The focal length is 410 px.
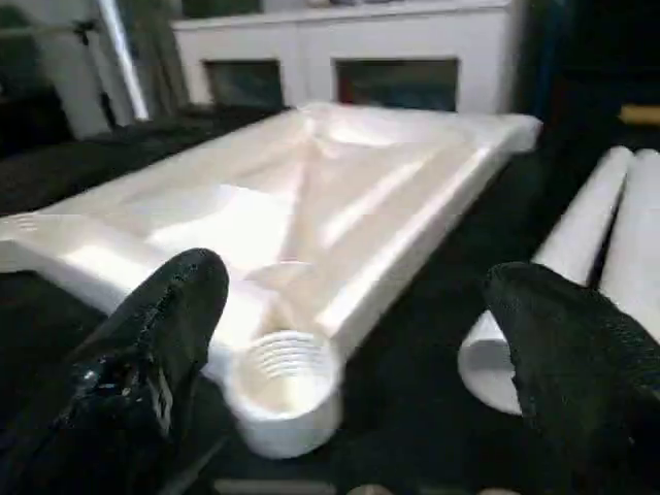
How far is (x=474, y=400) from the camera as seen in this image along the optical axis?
215 mm

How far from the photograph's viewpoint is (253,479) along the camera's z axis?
0.637ft

